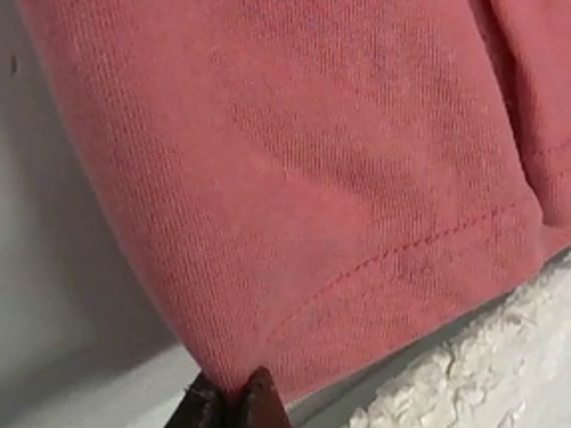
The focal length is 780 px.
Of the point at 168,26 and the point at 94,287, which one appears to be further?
the point at 94,287

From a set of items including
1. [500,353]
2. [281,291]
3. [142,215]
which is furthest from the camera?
[500,353]

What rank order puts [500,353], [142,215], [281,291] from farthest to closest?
[500,353] > [281,291] > [142,215]

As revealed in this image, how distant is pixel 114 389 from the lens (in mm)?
165

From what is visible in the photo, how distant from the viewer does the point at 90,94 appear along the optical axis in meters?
0.116

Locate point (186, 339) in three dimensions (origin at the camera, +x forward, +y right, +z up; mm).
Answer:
(132, -17, -22)

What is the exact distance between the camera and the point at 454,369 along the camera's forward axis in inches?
9.47

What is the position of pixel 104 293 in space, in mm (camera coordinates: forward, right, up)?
(157, -37, -16)

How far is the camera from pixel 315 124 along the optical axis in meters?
0.151

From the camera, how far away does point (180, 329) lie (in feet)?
0.432

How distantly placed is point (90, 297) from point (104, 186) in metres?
0.039

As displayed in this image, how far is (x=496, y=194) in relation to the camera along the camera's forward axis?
176 mm

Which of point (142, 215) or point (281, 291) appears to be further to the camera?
point (281, 291)

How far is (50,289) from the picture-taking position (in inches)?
5.85

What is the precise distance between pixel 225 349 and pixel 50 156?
1.87 inches

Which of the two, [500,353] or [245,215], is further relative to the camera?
[500,353]

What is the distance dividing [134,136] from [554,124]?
12.3cm

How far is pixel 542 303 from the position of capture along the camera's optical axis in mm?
265

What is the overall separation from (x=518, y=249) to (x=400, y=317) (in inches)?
1.44

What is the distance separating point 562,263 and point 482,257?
109 mm

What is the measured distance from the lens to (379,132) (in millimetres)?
158

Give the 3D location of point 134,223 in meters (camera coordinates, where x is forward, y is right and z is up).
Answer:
(0.125, -0.024, -0.002)

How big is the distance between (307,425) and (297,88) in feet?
0.339
